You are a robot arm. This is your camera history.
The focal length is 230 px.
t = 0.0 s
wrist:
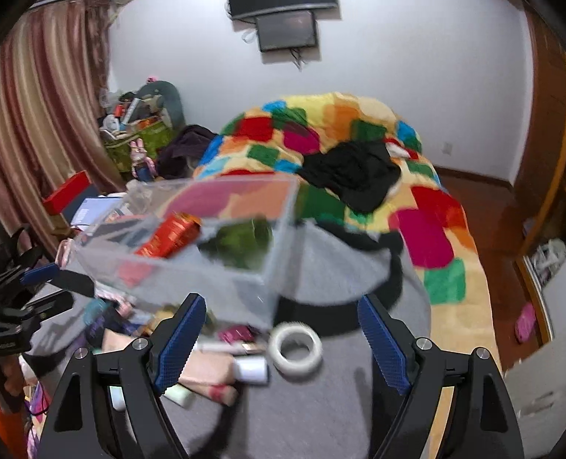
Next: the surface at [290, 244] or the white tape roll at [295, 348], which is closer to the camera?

the white tape roll at [295, 348]

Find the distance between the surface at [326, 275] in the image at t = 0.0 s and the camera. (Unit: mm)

234 mm

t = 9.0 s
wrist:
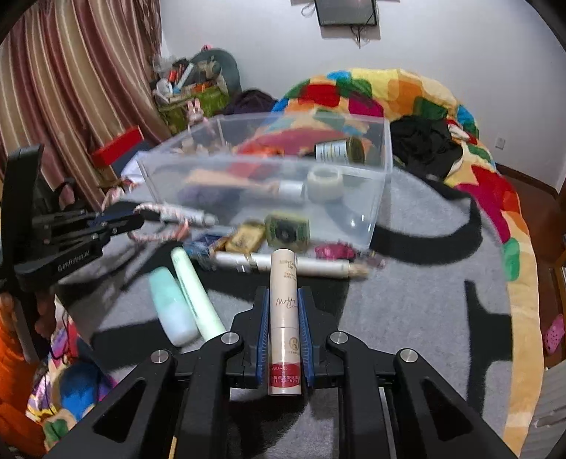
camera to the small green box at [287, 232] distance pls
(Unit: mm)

185 mm

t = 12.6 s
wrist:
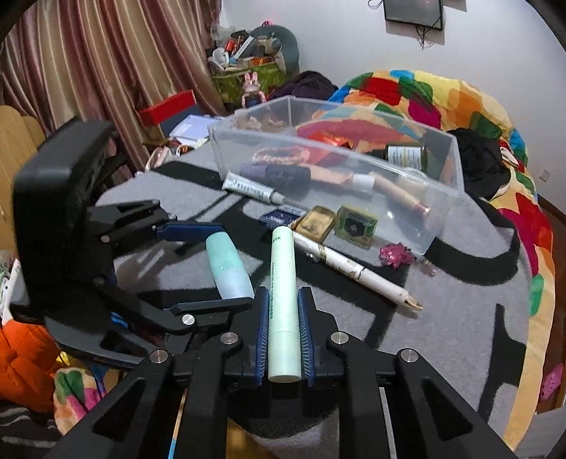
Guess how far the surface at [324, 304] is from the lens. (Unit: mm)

151 mm

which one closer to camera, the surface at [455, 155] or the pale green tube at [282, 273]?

the pale green tube at [282, 273]

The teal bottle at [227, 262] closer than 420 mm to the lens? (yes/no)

yes

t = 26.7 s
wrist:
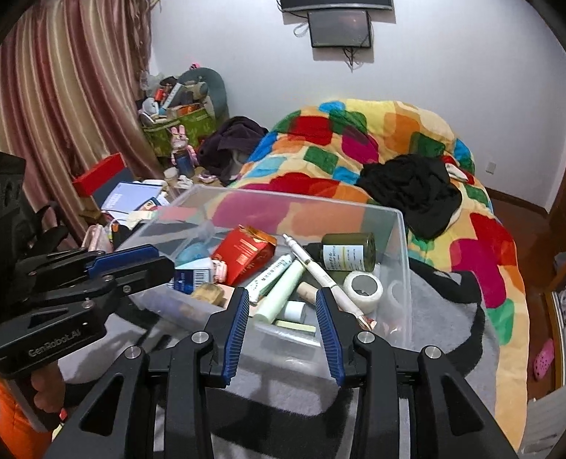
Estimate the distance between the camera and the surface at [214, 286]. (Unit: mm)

199 mm

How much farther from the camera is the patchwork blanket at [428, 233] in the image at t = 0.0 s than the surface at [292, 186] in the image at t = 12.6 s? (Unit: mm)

200 mm

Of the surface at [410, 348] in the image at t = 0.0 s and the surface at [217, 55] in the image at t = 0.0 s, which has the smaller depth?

the surface at [410, 348] in the image at t = 0.0 s

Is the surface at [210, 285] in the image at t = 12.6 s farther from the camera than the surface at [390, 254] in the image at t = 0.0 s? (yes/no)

no

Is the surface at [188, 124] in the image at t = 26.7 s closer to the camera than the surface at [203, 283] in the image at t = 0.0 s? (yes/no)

no

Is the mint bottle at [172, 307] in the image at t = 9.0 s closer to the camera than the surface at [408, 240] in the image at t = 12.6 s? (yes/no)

yes

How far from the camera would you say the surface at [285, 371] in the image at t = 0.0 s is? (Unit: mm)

143 mm

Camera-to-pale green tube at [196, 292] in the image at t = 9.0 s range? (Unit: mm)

146 mm

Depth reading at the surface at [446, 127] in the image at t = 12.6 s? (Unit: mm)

604 mm

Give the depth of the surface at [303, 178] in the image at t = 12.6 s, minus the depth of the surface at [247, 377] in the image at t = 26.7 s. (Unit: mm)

50 mm

